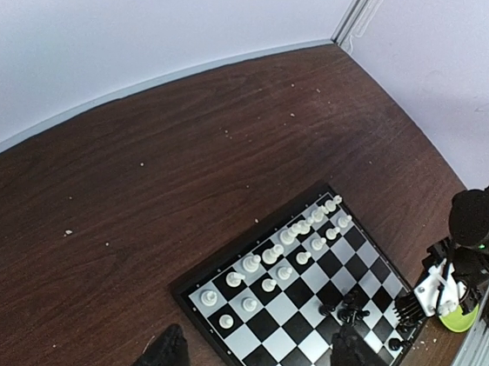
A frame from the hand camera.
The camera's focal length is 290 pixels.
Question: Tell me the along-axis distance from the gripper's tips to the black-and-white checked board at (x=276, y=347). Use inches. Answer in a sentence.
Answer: The approach depth from the fingertips to the black-and-white checked board at (x=276, y=347) is about 5.6 inches.

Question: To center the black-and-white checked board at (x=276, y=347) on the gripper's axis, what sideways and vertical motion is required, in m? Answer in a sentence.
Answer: To line the gripper up with the black-and-white checked board at (x=276, y=347) in its own frame, it should move 0.019 metres right and 0.211 metres down.

